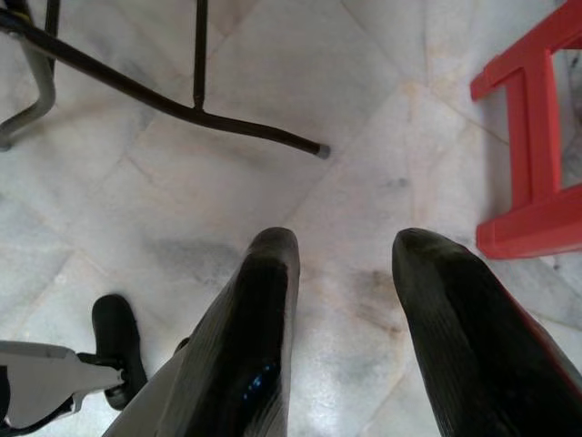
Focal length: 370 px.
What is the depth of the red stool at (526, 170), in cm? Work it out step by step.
Physical size ≈ 33.5 cm
Endpoints: (526, 34), (526, 257)
Size in pixels = 257 - 34 = 223 px
Distance from the camera = focal length * physical size / size in pixels = 370 * 33.5 / 223 = 55.6 cm
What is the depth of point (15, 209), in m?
0.69
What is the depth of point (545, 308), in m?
0.63
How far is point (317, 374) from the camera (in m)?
0.63
